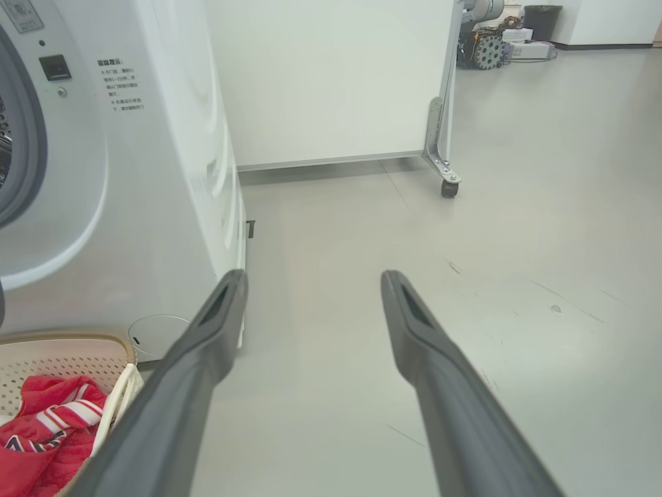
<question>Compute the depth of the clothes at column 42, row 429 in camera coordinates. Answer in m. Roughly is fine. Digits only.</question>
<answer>0.35</answer>
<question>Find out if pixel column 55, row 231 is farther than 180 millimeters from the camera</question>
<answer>yes</answer>
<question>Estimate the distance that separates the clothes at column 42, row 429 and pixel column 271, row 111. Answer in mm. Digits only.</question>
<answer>875</answer>
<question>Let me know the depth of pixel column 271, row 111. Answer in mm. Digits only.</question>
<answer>963</answer>
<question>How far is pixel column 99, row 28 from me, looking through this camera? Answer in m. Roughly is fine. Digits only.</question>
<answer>0.28</answer>
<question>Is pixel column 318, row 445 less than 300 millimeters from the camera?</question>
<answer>no</answer>
